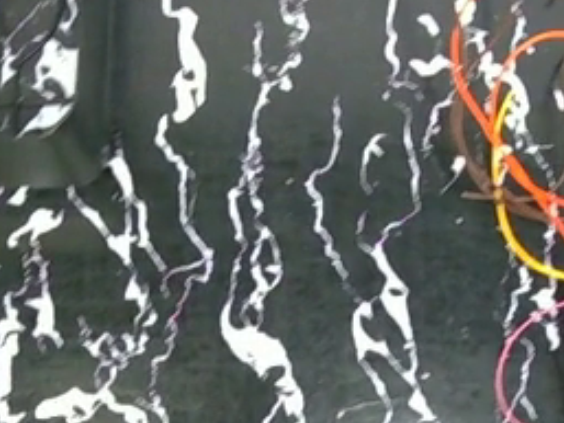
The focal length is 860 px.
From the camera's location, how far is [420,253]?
0.368 metres

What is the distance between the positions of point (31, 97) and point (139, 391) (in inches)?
5.25

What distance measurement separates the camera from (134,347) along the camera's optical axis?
348 mm

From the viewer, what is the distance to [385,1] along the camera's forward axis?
405 mm

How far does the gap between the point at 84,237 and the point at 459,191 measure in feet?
0.530

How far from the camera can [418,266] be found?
366mm

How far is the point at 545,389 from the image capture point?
35.2cm

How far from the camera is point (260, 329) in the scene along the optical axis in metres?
0.353

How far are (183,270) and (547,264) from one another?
0.158 meters

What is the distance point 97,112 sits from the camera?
0.341 metres

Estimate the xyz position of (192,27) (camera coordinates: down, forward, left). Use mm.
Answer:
(-79, 395, 39)

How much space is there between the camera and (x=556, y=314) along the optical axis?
0.363m

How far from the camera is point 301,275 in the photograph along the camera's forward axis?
1.187 feet

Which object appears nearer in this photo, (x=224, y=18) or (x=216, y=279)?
(x=216, y=279)

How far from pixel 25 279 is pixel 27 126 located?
0.066 m

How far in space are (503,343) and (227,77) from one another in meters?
0.166

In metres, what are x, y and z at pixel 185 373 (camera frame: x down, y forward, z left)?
(0.066, 0.345, 0.039)

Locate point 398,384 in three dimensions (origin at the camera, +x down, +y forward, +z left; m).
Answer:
(0.072, 0.349, -0.048)

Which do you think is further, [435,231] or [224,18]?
[224,18]

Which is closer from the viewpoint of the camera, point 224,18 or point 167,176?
point 167,176

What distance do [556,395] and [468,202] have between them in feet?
0.303
